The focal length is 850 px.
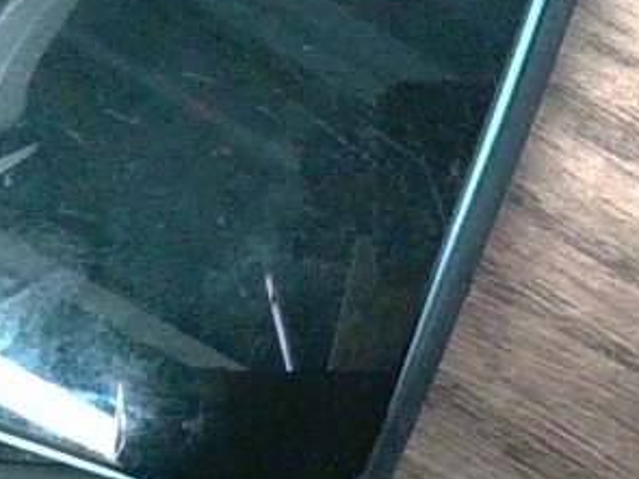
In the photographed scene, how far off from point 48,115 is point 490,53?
5.0cm

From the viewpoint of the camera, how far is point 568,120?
0.316ft

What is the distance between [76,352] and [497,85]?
5.5cm

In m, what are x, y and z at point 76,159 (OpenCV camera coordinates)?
(-0.027, -0.009, 0.099)

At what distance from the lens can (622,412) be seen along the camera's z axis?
3.70 inches

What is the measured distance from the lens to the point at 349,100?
0.095 meters

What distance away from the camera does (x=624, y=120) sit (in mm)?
95

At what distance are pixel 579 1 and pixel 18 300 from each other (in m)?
0.073

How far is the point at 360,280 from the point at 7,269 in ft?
0.130

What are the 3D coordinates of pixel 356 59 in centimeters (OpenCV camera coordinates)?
(0.4, -2.0, 9.5)

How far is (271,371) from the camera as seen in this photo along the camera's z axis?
9.5cm

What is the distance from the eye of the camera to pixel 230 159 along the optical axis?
97 millimetres

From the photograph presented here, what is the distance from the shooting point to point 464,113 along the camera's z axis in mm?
93

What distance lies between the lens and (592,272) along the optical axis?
0.312ft

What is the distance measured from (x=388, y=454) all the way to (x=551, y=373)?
0.068 ft

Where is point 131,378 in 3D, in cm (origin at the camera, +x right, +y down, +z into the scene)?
(-2.1, 1.5, 9.8)

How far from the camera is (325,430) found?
9.4cm
